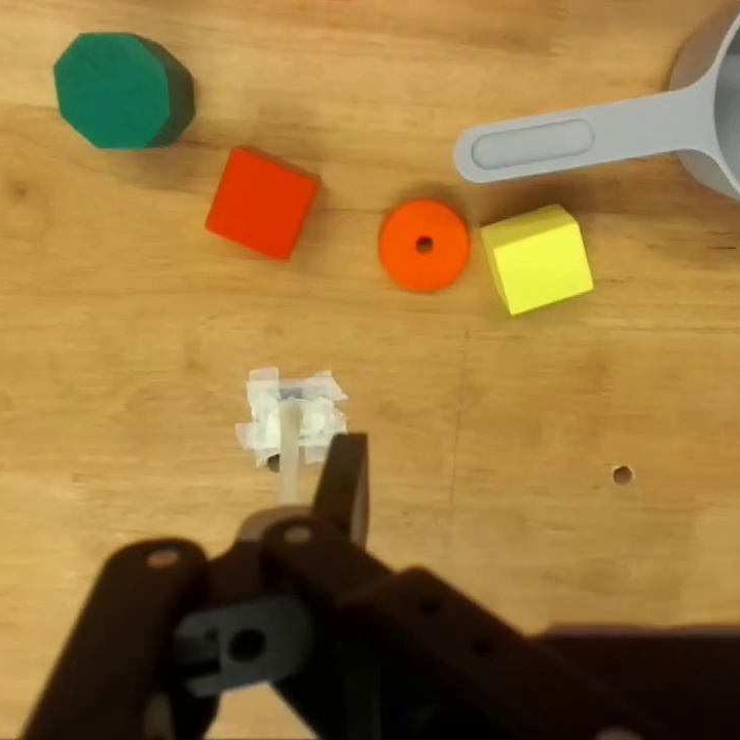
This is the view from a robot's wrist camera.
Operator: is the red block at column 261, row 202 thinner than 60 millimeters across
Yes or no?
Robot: Yes.
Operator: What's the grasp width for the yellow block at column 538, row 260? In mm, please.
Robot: Approx. 37 millimeters.
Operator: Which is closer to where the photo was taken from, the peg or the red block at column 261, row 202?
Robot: The red block.
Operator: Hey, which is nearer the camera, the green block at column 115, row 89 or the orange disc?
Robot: The green block.
